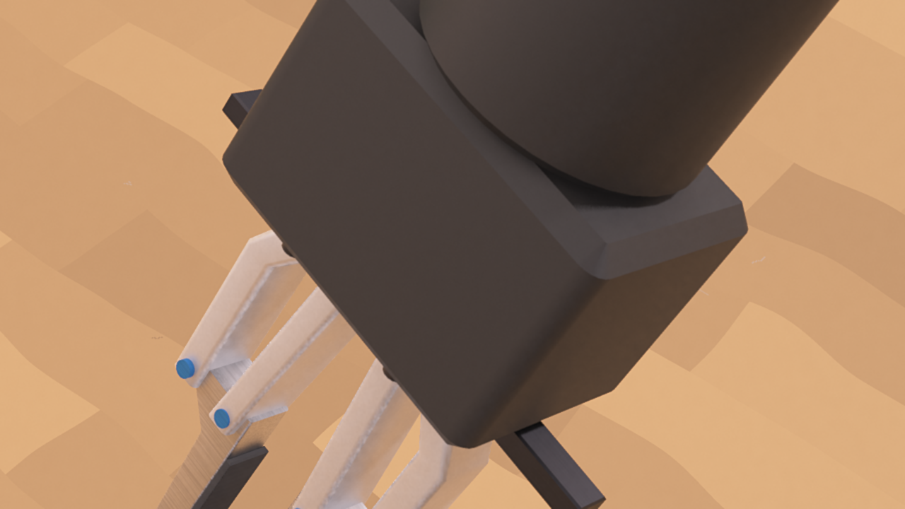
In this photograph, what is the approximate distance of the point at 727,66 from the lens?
33.0cm

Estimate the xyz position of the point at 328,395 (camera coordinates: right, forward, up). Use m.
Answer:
(-0.053, 0.819, -0.060)

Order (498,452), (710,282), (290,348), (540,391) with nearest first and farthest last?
(540,391)
(290,348)
(498,452)
(710,282)

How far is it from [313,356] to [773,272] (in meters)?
0.48

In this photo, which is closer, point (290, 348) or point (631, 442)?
point (290, 348)

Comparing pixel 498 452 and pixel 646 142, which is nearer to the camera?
pixel 646 142

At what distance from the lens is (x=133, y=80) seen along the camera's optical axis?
94.7 centimetres

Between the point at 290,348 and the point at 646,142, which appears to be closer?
the point at 646,142

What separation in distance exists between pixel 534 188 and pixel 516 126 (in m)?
0.01

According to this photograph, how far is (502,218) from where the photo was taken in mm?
346

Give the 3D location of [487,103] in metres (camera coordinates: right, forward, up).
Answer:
(0.006, 0.340, 0.027)

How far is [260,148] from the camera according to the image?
380 mm

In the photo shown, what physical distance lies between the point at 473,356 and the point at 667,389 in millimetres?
478

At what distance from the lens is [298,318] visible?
0.41 m

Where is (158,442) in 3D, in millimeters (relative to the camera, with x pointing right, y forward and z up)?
(-123, 802, -79)

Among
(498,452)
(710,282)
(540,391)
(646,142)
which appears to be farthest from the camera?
(710,282)

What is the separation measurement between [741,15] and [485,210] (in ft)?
0.19

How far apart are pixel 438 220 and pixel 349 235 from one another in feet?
0.07

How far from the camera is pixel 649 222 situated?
35.1 centimetres

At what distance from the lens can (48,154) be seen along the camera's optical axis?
2.994 feet

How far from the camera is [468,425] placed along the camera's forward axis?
0.36 m

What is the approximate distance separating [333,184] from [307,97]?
0.057ft

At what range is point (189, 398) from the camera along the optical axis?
81.7 centimetres
